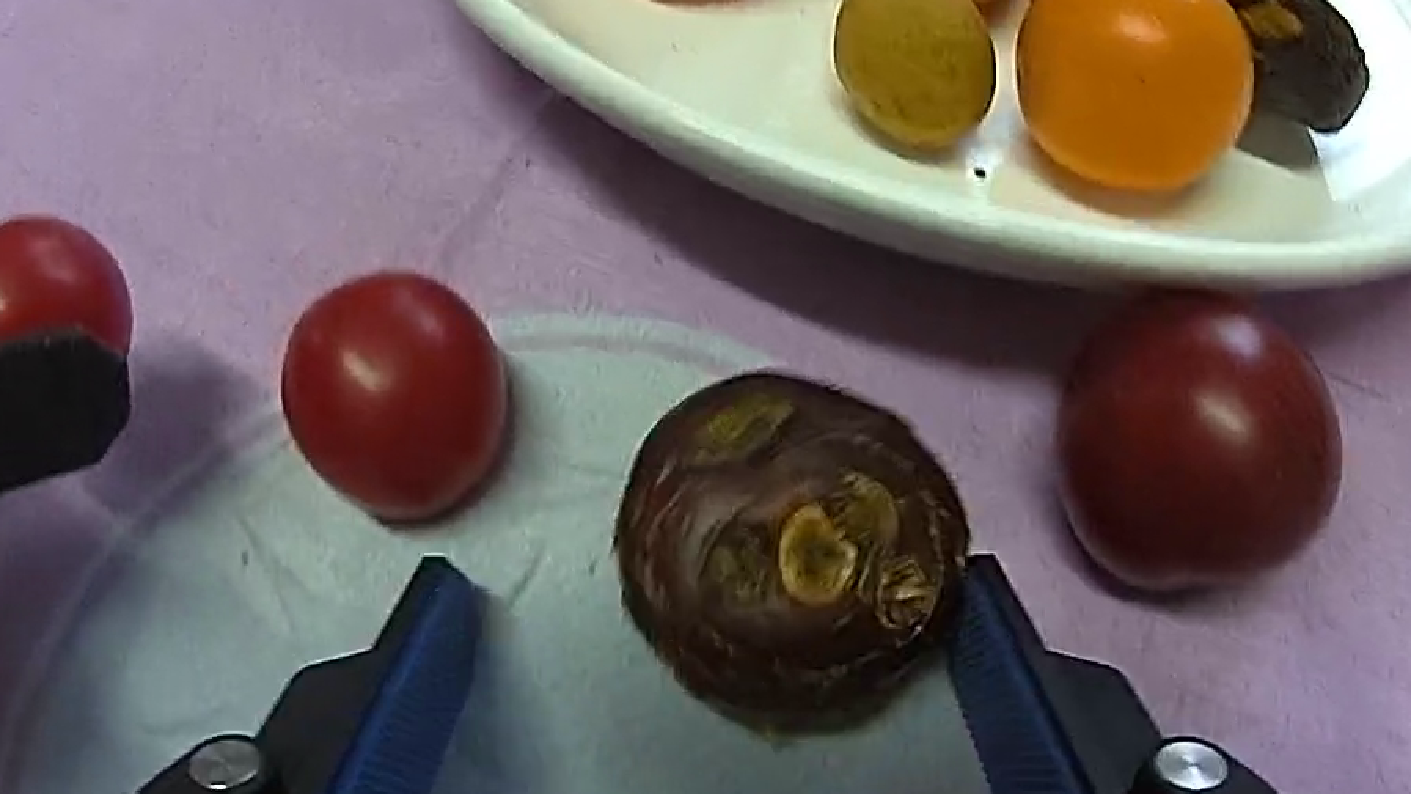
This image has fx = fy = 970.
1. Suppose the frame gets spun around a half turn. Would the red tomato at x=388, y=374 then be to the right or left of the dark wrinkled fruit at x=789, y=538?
Right.
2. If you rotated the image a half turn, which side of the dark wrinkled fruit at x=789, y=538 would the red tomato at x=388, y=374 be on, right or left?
Right.
